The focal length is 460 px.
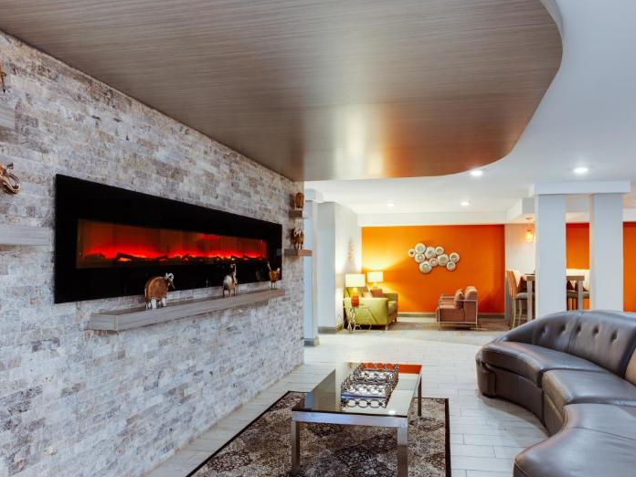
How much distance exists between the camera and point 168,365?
328cm

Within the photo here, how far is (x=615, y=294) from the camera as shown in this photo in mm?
6263

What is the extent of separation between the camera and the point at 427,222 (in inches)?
422

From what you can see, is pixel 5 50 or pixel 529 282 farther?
pixel 529 282

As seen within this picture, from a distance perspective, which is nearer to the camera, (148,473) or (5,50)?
(5,50)

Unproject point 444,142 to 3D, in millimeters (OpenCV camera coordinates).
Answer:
(1061, -796, 3773)

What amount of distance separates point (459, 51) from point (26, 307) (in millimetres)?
2317

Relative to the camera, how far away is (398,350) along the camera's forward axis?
6799 mm

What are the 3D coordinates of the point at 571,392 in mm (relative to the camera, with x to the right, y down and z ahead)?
(1698, 1032, 2857)

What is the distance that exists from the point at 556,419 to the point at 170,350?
2756 millimetres

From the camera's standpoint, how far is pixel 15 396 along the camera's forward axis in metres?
2.21

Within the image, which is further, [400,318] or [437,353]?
[400,318]

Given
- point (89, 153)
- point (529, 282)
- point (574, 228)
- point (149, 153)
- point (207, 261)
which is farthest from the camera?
point (574, 228)

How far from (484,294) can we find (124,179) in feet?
30.8

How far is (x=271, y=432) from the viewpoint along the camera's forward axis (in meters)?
3.60

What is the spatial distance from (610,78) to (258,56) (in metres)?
2.11

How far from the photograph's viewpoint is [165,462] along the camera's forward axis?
125 inches

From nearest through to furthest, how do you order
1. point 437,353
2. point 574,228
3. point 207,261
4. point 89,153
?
1. point 89,153
2. point 207,261
3. point 437,353
4. point 574,228

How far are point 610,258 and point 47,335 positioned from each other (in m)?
6.82

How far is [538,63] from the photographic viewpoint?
2204mm

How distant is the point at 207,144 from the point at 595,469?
3392mm

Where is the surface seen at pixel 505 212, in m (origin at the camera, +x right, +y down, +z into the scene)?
(4.35, -0.60, 10.23)

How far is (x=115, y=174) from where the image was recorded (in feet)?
9.50
